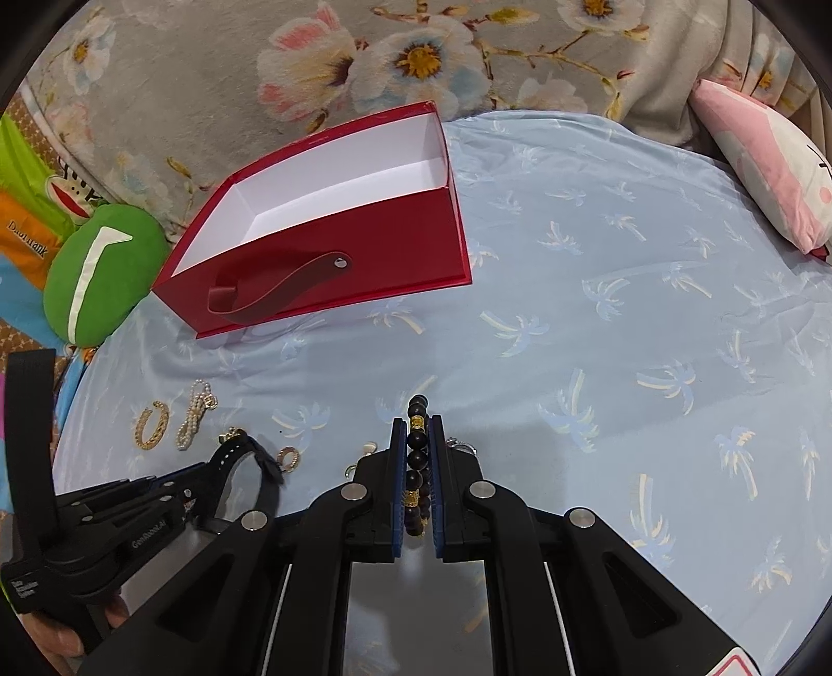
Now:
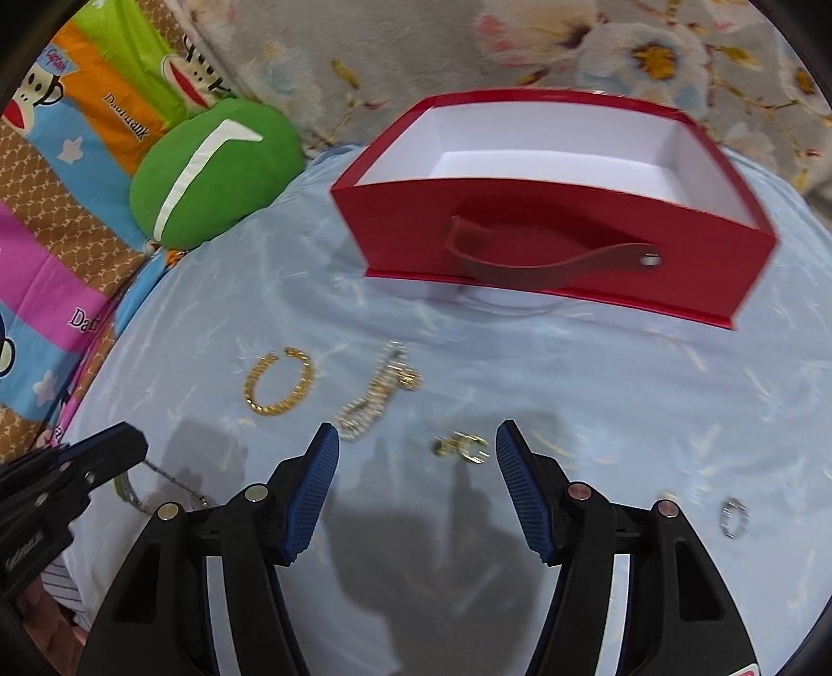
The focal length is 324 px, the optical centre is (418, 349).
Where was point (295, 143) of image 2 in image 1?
[159, 233]
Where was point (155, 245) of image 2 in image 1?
[72, 347]
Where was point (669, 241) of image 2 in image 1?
[343, 243]
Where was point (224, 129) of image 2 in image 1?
[103, 236]
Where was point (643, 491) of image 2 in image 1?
[348, 445]
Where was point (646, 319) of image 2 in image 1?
[370, 307]
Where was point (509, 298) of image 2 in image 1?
[271, 327]
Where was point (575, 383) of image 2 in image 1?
[302, 376]
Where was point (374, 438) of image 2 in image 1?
[193, 444]
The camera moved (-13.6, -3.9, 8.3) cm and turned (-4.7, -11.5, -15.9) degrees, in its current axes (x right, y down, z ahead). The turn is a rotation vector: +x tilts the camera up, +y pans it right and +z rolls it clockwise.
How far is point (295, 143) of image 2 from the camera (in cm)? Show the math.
Match in image 1: (159, 233)
Lens distortion: too large to triangulate
Depth ≈ 50.6 cm
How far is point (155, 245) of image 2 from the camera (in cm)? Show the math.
Match in image 1: (72, 347)
Lens distortion: too large to triangulate
Depth ≈ 45.2 cm
